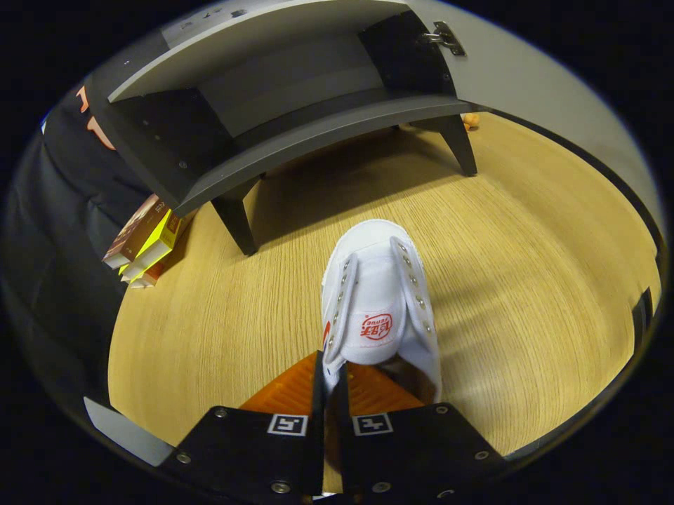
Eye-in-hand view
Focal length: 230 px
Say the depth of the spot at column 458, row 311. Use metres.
It's about 0.154 m away.

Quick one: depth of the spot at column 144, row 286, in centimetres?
35.6 cm, roughly.

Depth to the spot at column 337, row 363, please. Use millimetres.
Looks like 117 mm.

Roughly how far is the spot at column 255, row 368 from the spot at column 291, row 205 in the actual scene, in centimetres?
It comes to 24.4 cm.

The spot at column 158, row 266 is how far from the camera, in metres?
Its depth is about 0.361 m.

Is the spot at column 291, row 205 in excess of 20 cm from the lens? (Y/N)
Y.

